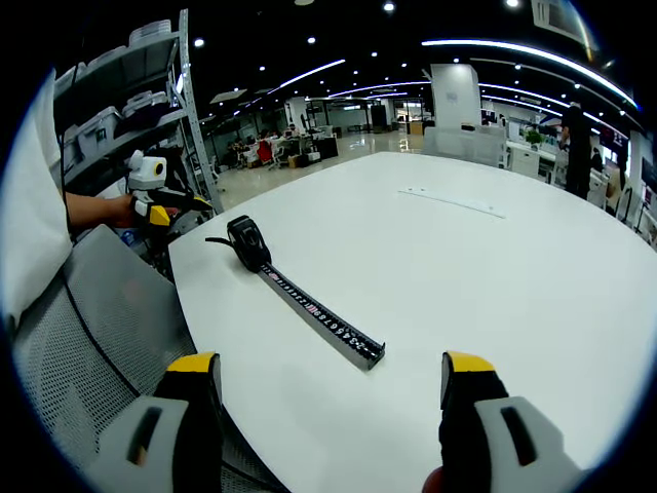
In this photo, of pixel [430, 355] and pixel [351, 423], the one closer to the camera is pixel [351, 423].
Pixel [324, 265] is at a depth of 13.5 in.
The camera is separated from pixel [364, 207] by 19.8 in.
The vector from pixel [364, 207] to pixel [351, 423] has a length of 17.5 in.
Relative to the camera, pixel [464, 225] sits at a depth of 14.9 in.
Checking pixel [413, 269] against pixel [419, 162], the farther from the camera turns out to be pixel [419, 162].
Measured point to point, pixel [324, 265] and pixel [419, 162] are 30.0 in apart.
